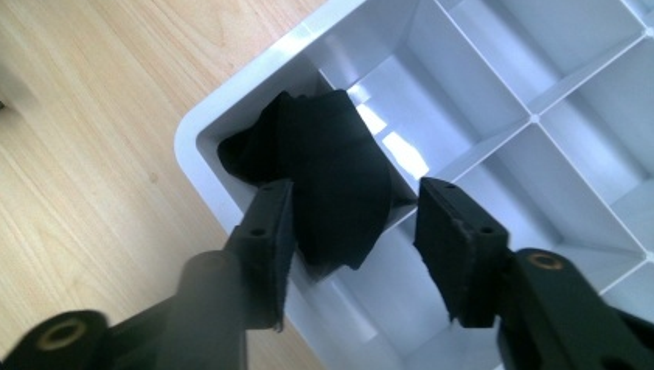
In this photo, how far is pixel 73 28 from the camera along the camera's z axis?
0.21 meters

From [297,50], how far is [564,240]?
178 mm

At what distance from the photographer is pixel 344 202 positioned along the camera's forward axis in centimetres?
14.4

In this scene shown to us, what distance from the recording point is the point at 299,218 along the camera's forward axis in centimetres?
14.5

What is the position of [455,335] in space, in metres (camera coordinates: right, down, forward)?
(0.070, 0.081, 0.182)

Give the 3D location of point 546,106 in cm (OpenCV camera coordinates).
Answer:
(9.7, -3.5, 14.8)

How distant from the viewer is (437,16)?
0.15 metres

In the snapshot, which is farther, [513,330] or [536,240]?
[536,240]

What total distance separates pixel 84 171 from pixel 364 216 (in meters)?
0.19

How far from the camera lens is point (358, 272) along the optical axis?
19.9 cm

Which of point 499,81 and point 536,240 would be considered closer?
point 499,81

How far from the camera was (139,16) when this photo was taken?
0.21 meters

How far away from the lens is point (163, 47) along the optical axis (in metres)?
0.21

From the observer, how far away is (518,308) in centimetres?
6.6

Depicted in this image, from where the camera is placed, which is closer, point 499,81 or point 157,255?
point 499,81

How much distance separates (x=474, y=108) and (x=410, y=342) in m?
0.14

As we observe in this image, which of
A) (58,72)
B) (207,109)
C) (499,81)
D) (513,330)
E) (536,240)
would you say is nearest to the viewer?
(513,330)

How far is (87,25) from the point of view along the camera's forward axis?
0.703ft

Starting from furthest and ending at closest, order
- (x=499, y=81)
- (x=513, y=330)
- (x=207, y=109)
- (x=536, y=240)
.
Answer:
(x=536, y=240)
(x=499, y=81)
(x=207, y=109)
(x=513, y=330)

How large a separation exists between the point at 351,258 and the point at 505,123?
0.329 feet

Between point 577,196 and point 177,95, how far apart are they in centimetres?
22.3

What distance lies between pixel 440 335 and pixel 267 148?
0.14 m

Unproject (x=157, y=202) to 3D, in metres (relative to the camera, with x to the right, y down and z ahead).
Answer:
(-0.106, 0.011, 0.210)
